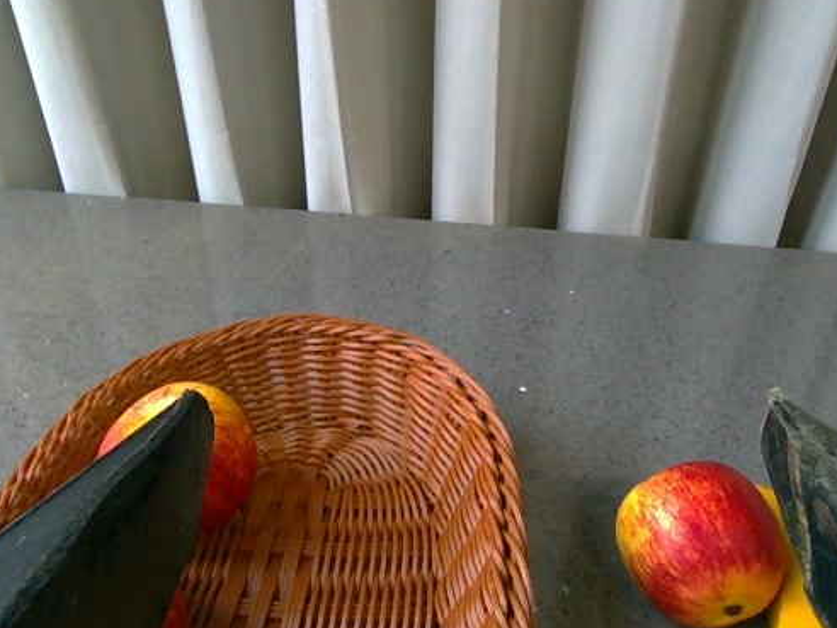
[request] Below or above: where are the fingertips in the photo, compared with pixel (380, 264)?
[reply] below
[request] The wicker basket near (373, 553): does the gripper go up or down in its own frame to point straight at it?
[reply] down
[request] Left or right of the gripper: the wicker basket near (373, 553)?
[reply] left
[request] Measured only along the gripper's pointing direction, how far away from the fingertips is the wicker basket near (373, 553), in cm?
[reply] 14.4
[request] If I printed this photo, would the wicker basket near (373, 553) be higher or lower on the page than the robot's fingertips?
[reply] lower
